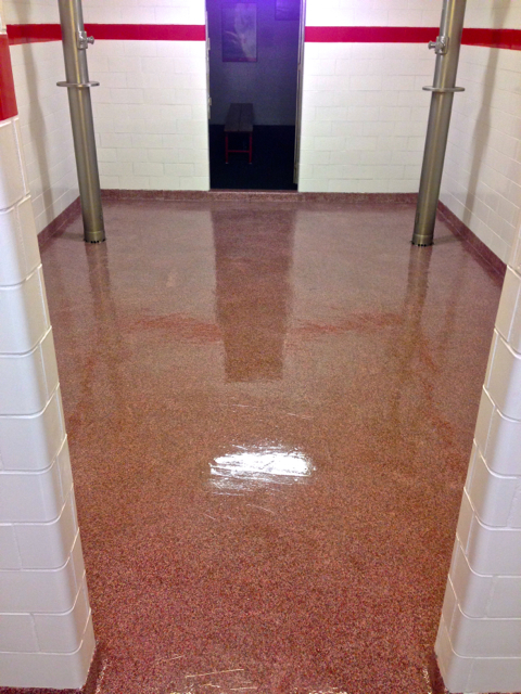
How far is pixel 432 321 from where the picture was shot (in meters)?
3.87

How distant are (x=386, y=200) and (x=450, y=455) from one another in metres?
4.36

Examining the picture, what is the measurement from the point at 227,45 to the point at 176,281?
7582mm

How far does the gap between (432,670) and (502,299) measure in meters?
1.08

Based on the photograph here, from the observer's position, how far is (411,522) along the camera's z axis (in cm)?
226

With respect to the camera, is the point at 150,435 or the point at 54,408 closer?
the point at 54,408

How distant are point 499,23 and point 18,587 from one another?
5001mm

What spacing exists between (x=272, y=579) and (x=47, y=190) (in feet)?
13.8

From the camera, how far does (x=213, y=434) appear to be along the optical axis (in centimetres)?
273

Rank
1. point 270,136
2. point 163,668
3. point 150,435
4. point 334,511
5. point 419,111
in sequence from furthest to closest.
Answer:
point 270,136, point 419,111, point 150,435, point 334,511, point 163,668

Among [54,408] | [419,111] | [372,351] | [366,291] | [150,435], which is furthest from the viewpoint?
[419,111]

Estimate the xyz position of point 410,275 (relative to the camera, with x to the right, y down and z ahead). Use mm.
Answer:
(1117, -528, 4594)

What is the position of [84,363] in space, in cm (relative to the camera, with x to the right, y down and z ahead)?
(-95, 9, 331)

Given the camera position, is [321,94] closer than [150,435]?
No

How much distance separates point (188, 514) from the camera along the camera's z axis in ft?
7.47

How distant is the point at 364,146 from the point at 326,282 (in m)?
2.42

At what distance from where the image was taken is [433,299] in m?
4.18

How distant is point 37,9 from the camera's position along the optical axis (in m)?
4.89

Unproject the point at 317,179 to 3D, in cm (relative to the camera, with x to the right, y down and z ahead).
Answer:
(59, -173, 638)

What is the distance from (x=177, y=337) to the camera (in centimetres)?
362

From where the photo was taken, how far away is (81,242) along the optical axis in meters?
5.17

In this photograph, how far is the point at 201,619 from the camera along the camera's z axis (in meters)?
1.87

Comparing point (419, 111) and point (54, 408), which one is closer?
point (54, 408)
